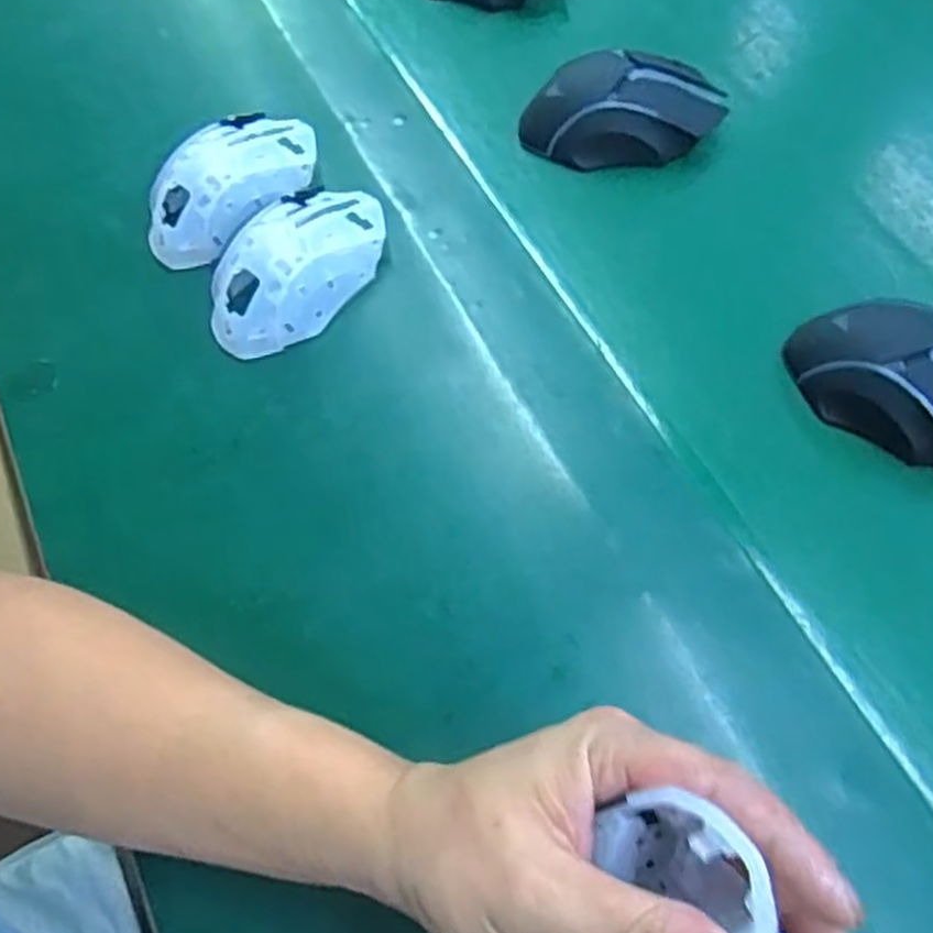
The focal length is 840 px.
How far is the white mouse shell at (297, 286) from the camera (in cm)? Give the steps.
Endpoints: (371, 195), (221, 348)
True size ≈ 11.8 cm
Apparent size = sqrt((371 - 221)^2 + (348 - 195)^2) = 214 px
Depth = focal length * true size / apparent size = 840 * 11.8 / 214 = 46.3 cm
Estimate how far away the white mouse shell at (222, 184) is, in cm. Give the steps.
Endpoints: (150, 253), (309, 125)
True size ≈ 11.9 cm
Apparent size = sqrt((309 - 150)^2 + (253 - 125)^2) = 204 px
Depth = focal length * true size / apparent size = 840 * 11.9 / 204 = 49.0 cm
